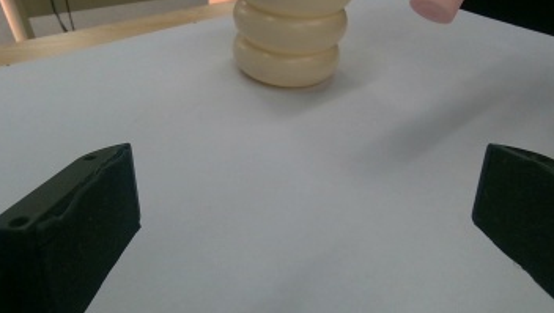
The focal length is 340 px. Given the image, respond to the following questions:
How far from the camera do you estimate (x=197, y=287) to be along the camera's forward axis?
16.8 cm

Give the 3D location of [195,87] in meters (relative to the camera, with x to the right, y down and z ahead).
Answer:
(-0.074, -0.063, 0.307)

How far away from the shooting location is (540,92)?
35.8 cm

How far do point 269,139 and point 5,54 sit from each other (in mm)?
314

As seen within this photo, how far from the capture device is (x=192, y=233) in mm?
191

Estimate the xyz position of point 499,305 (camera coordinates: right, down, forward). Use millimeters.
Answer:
(113, 76, 177)

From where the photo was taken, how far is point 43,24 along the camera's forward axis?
1284mm

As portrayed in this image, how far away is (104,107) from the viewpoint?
0.272 meters

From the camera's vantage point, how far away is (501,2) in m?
0.589

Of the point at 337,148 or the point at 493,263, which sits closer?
the point at 493,263

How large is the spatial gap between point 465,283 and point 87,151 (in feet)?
0.808

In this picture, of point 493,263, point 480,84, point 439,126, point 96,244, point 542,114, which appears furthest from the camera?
point 480,84

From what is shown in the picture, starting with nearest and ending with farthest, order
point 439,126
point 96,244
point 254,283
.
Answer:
point 96,244 → point 254,283 → point 439,126

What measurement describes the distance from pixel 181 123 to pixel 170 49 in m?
0.134

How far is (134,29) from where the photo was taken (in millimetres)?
428

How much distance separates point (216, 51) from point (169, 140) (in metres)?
0.155

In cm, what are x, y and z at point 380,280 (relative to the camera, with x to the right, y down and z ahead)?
(5.4, 6.5, 18.1)

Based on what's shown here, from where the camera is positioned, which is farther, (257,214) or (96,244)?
(257,214)

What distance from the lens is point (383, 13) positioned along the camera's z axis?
1.639ft

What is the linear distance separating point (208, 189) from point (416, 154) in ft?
0.517

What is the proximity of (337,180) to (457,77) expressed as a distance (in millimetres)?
225

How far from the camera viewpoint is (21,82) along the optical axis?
28.7cm

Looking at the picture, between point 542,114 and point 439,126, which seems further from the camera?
point 542,114
